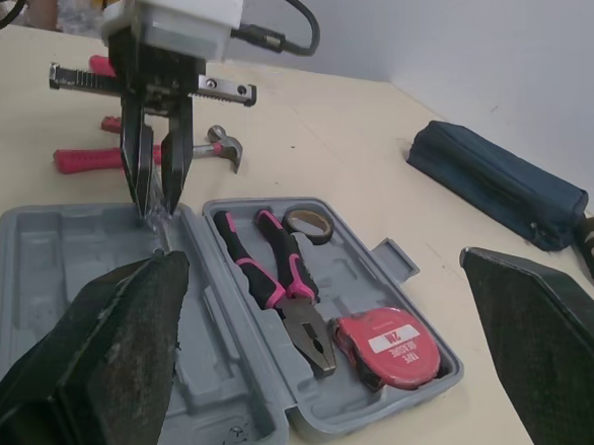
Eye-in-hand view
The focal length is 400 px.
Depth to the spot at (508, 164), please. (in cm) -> About 55.0 centimetres.
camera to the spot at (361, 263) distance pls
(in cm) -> Estimated at 31.8 centimetres.
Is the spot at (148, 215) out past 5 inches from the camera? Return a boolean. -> True
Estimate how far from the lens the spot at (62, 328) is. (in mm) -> I'd estimate 62 millimetres.
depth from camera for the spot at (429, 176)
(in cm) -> The depth is 56.1 centimetres.
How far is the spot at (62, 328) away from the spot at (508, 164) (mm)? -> I get 599 millimetres.
